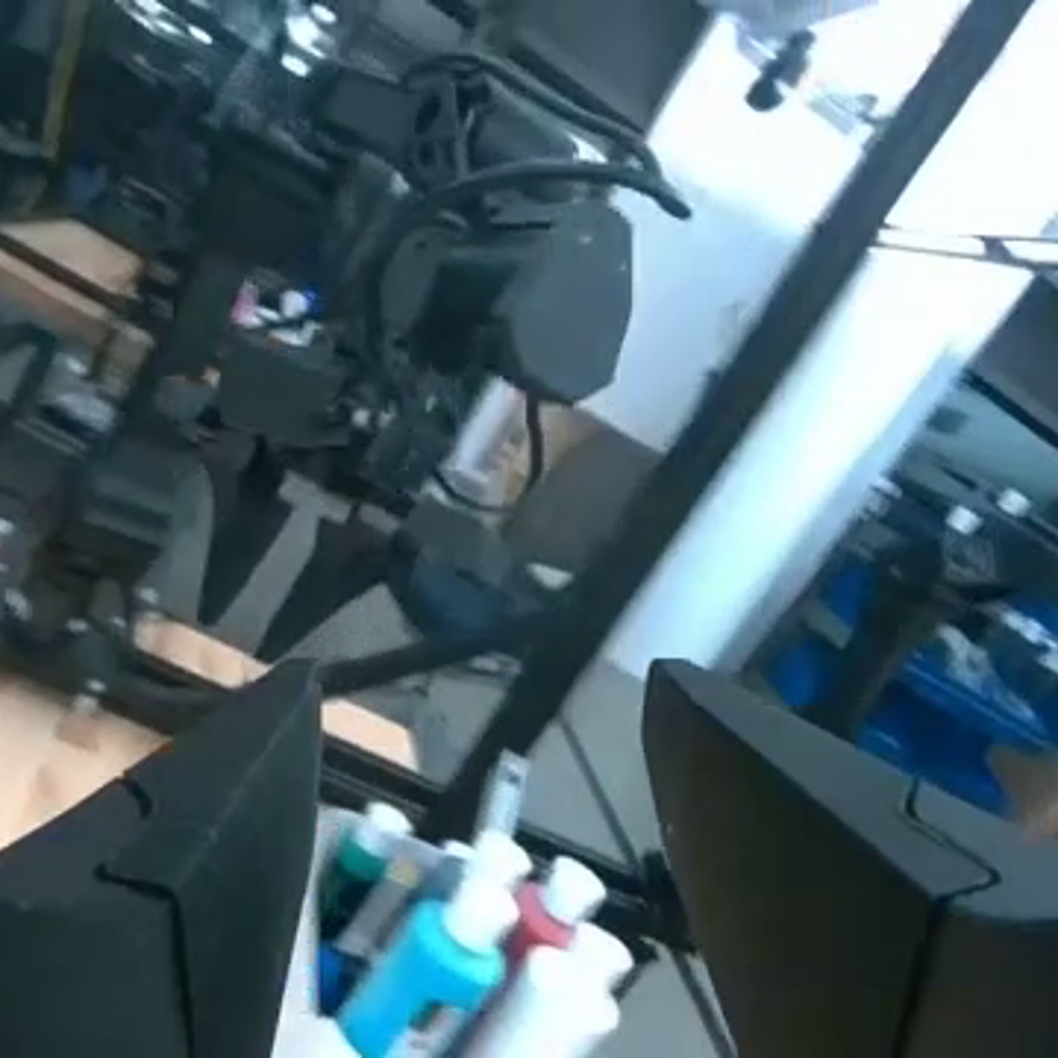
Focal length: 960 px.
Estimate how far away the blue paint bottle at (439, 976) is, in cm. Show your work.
Physical size ≈ 4.8 cm
Opposite edges: (393, 943), (481, 1007)
Apparent size = sqrt((481 - 393)^2 + (1007 - 943)^2) = 109 px
Depth = focal length * physical size / apparent size = 960 * 4.8 / 109 = 42.3 cm
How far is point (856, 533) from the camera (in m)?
4.647
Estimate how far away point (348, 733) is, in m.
0.864
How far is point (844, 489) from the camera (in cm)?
449.0
